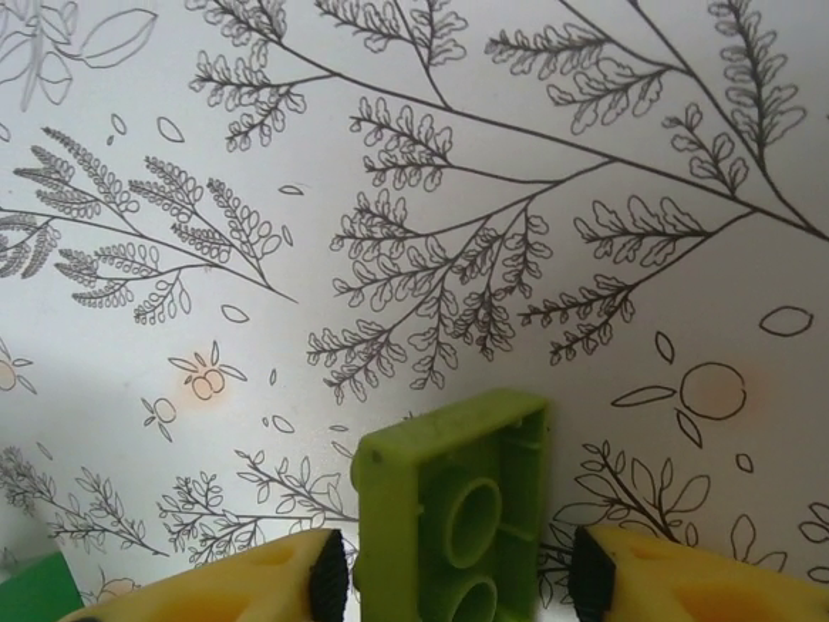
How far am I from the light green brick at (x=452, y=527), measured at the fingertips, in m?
Distance is 0.012 m.

